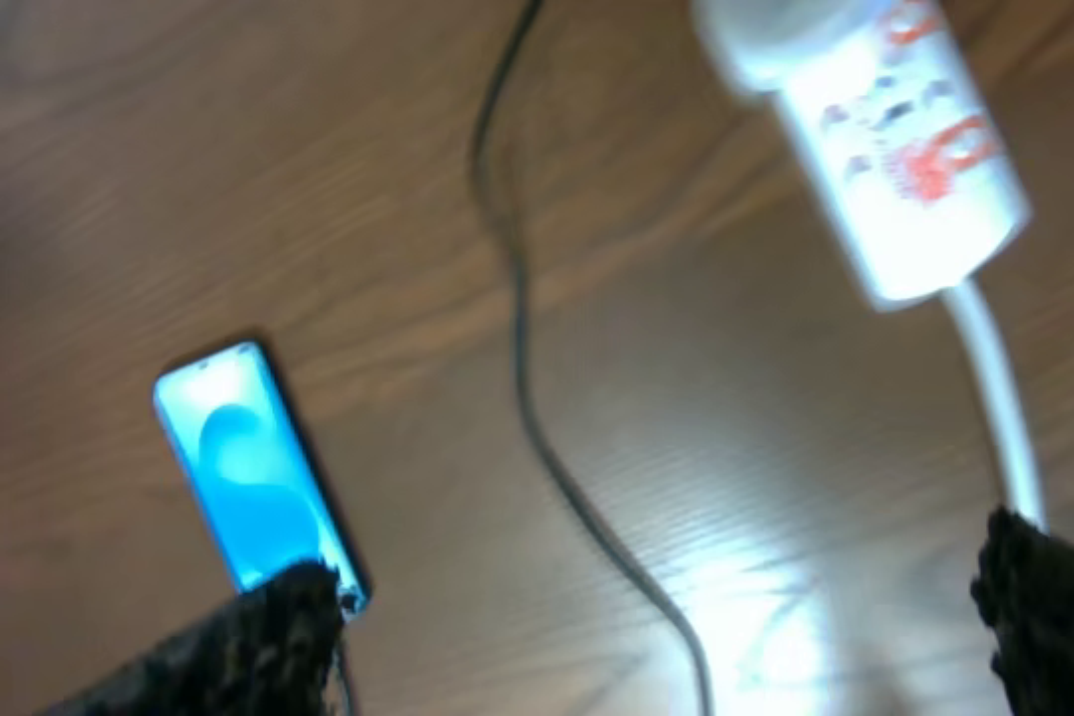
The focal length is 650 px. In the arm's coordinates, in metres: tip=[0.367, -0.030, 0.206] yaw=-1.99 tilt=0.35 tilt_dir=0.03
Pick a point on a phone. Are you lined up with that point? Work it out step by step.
Phone: pixel (235, 440)
Where the gripper would land: (704, 378)
Gap right in the image ≈ -0.250 m
Gap up in the image ≈ -0.040 m
Image right, in the arm's axes = (cos(yaw), sin(yaw)) = (cos(-1.99), sin(-1.99)) = (-0.407, -0.913)
Image up, in the arm's axes = (-sin(yaw), cos(yaw)) = (0.913, -0.407)
Move = gap right · image right + gap up · image up = -0.250 · (-0.407, -0.913) + (-0.040) · (0.913, -0.407) = (0.065, 0.245) m
Goal = tip + move = (0.367, -0.030) + (0.065, 0.245) = (0.432, 0.215) m
Length of the move = √(0.065² + 0.245²) = 0.253 m
Lined up (within 0.02 m)? 0.253 ≥ 0.02, so no
